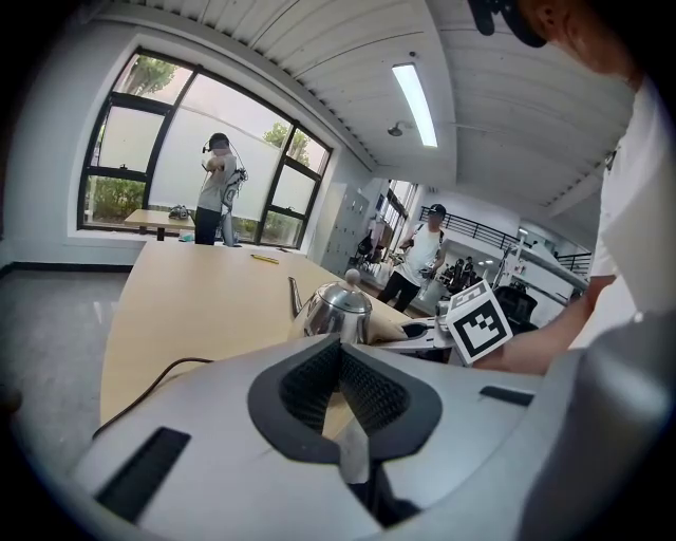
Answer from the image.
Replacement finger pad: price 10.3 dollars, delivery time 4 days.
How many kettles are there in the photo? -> One kettle
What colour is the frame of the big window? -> The window frame is black.
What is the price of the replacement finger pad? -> 10.3 dollars
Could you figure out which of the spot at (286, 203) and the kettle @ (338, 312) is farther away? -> It would be the spot at (286, 203).
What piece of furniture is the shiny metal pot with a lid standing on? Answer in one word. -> Table
